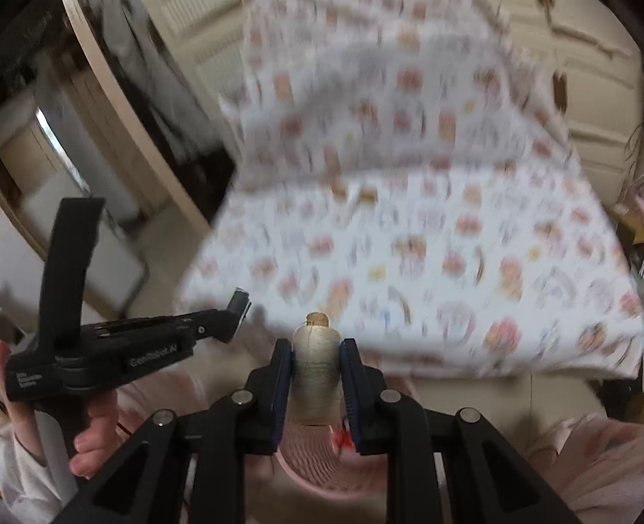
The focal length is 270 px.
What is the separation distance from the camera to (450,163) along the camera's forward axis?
0.315 m

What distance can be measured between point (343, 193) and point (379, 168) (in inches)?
2.53

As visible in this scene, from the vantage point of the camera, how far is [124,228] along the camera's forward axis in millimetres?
2126

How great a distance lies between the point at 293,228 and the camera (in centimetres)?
34.1

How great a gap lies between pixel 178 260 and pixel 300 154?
1.167 m

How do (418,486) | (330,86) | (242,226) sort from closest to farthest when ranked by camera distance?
1. (418,486)
2. (330,86)
3. (242,226)

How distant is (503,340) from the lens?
16.6cm

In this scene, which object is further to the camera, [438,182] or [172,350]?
[438,182]

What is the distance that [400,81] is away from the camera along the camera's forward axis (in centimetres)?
24.6

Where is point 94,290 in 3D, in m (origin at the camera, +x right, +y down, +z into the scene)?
(-1.174, 0.125, 0.987)

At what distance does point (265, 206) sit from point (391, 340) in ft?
0.956

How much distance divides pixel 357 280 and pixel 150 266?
153.5 cm

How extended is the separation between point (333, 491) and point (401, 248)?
33.9 centimetres

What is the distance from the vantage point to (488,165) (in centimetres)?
29.6

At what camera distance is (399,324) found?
0.672 feet

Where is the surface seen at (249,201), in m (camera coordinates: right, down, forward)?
(-0.124, -0.106, 0.439)

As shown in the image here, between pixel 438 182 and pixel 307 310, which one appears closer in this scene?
pixel 307 310

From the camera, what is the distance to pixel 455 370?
204mm

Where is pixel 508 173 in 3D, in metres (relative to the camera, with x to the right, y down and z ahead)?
(0.259, -0.127, 0.285)

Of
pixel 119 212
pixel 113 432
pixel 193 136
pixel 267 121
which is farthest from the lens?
pixel 119 212

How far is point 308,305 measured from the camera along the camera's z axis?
24.8 centimetres

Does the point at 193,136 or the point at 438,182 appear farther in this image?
the point at 193,136

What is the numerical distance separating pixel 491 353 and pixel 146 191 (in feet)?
8.232
